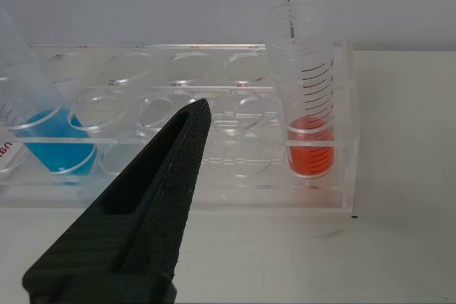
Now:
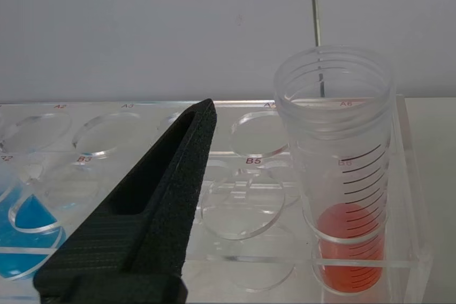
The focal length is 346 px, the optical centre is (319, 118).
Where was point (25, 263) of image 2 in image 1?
[70, 161]
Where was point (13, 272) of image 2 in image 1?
[60, 168]
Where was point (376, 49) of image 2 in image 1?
[339, 8]
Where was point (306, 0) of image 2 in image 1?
out of view
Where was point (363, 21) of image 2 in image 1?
out of view
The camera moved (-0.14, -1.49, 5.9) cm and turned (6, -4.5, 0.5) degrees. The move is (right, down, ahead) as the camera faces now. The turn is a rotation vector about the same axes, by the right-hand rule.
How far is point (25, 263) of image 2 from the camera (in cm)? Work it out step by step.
Same point in image 1: (70, 161)
Lens distortion: small
Without the rotation = (70, 161) rotated by (-6, 4.5, -0.5) degrees = (106, 197)
Shift in x = 106 - 25 = 81 px
Pixels from centre = 106 - 319 = -213 px
Depth = (focal length * move right - pixels from centre * move ahead) / shift = (346 * (-0.14) - (-213) * 5.9) / 81 = (-48.44 - (-1256.7)) / 81 = 1208.26 / 81 = 14.9 cm
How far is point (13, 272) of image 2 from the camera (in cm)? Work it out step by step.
Same point in image 1: (60, 168)
Lens distortion: small
Without the rotation = (60, 168) rotated by (-6, 4.5, -0.5) degrees = (96, 204)
Shift in x = 96 - 13 = 83 px
Pixels from centre = 96 - 319 = -223 px
Depth = (focal length * move right - pixels from centre * move ahead) / shift = (346 * (-0.14) - (-223) * 5.9) / 83 = (-48.44 - (-1315.7)) / 83 = 1267.26 / 83 = 15.3 cm
